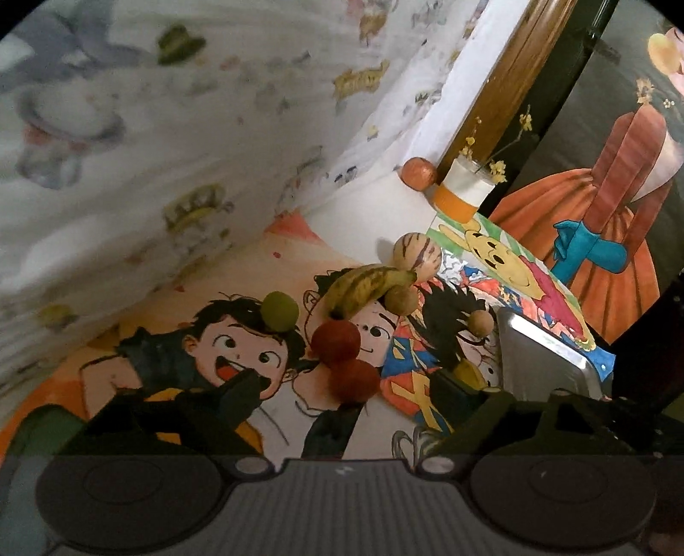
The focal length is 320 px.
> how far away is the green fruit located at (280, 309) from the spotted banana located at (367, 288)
2.9 in
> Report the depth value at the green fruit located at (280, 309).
8.2 in
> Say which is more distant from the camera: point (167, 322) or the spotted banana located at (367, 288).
the spotted banana located at (367, 288)
